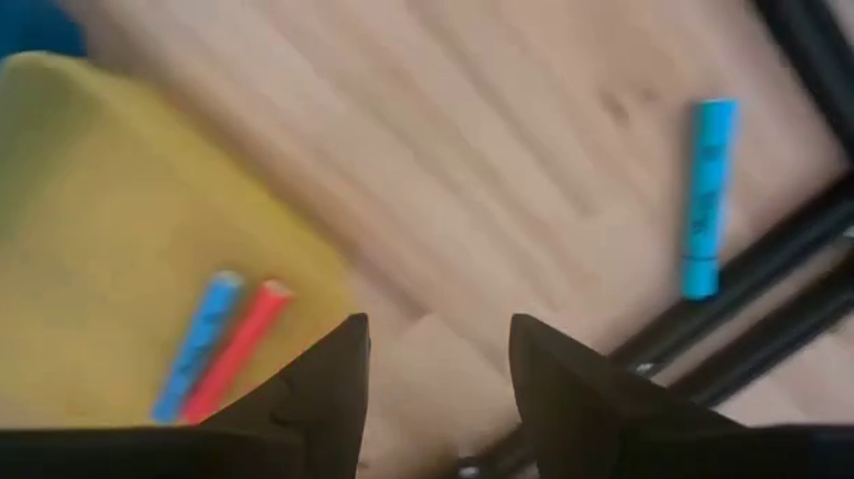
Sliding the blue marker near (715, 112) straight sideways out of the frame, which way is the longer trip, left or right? left
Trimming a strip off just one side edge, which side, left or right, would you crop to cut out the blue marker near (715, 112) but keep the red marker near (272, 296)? right
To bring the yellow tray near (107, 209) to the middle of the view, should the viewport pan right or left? left
